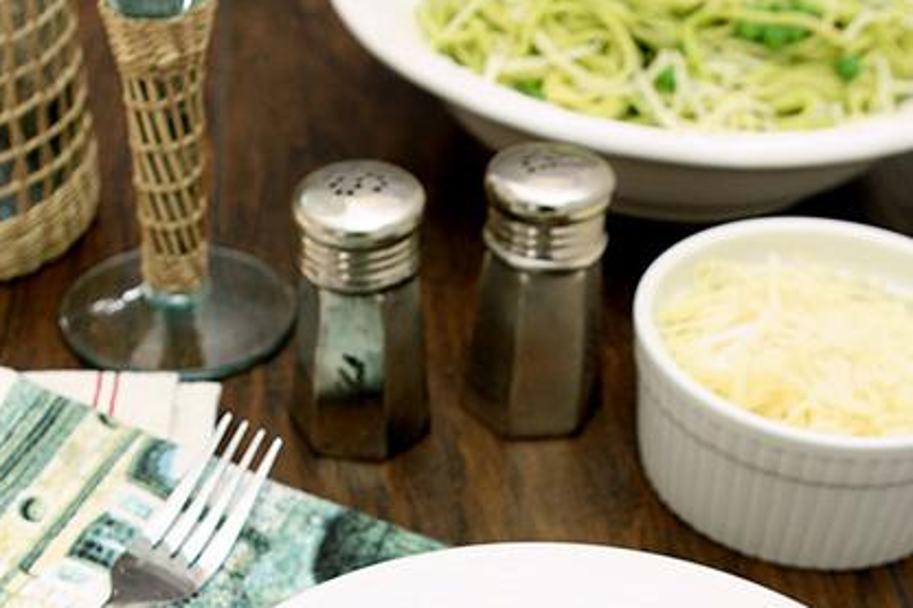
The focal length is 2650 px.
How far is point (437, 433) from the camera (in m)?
0.930
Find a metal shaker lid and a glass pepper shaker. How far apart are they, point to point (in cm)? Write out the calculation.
Metal shaker lid: at (547, 205), depth ≈ 86.2 cm
Glass pepper shaker: at (361, 310), depth ≈ 87.1 cm
Difference in the image plane ≈ 6.9 cm
Depth difference = 87.1 - 86.2 = 0.9 cm
Straight-line distance = √(difference in the image plane² + depth difference²) = √(6.9² + 0.9²) = 7.0 cm
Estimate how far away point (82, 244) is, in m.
1.014
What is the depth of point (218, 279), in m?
0.985
